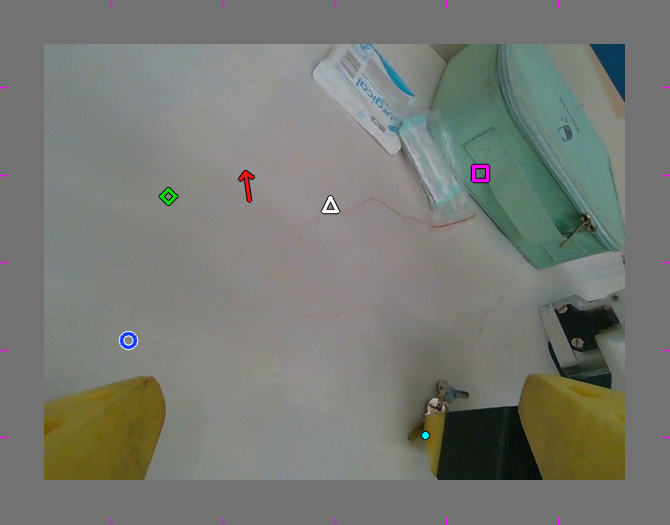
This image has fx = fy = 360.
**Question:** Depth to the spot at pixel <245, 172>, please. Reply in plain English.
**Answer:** Around 214 millimeters.

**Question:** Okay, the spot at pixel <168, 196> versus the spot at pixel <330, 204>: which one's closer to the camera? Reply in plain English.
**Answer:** the spot at pixel <168, 196>

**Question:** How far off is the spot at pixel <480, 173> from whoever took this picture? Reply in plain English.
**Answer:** Maybe 362 millimeters.

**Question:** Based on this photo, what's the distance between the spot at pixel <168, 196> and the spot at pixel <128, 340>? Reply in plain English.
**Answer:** Roughly 73 millimeters in a straight line.

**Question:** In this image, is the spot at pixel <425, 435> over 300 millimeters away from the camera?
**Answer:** no

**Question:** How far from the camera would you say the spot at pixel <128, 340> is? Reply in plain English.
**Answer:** It's about 150 millimeters away.

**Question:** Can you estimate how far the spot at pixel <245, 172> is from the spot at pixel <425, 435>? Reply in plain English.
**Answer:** About 192 millimeters.

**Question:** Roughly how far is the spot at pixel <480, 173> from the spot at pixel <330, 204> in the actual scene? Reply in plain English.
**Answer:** I get 194 millimeters.

